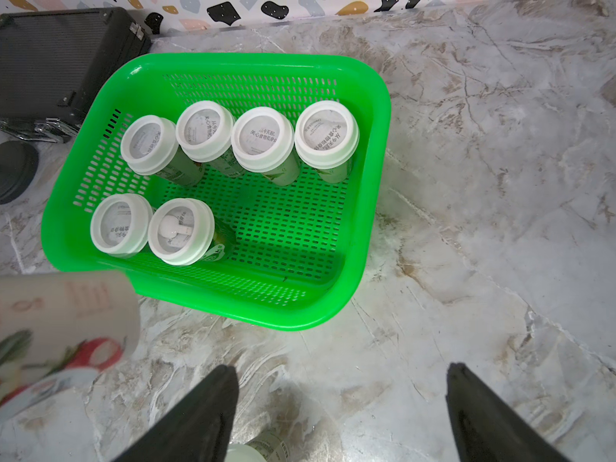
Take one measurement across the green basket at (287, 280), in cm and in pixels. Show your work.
Real span: about 27.0 cm
Edges: (192, 307), (237, 53)
Span in the image = sqrt((237 - 192)^2 + (307 - 53)^2) = 258 px
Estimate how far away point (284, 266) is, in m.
0.329
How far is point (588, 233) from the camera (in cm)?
28.3
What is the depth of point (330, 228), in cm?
33.1
